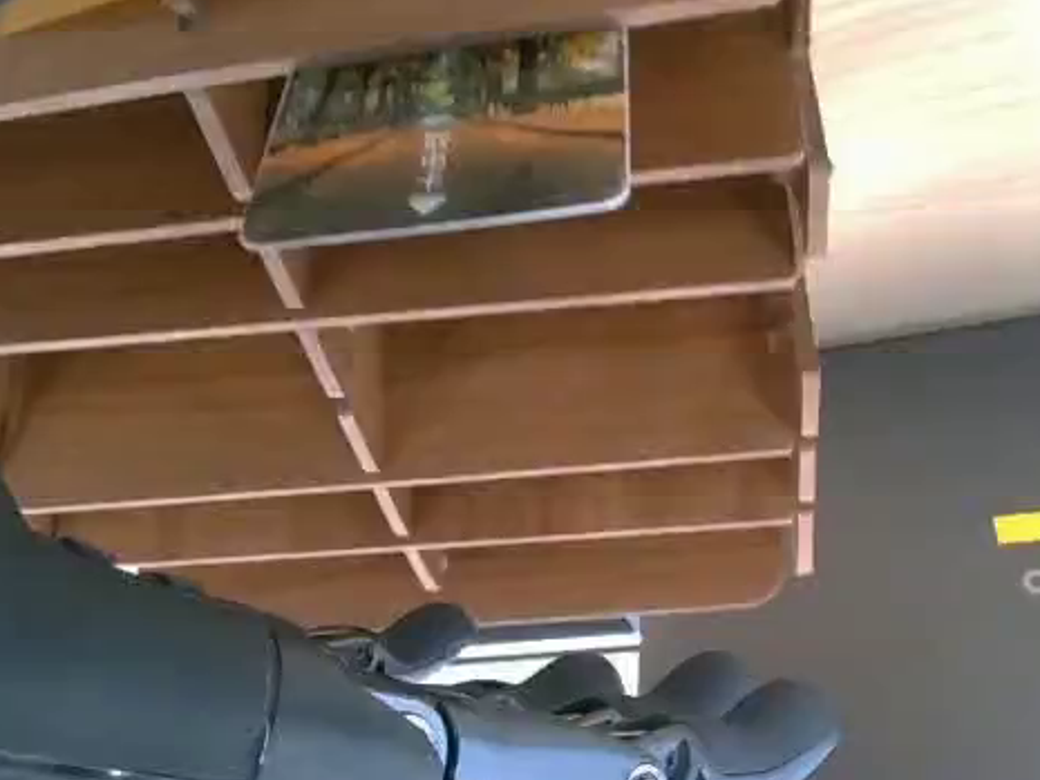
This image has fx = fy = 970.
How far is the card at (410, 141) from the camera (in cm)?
14.1
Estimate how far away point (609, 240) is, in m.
0.189
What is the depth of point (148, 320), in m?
0.195
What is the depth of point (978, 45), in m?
0.256
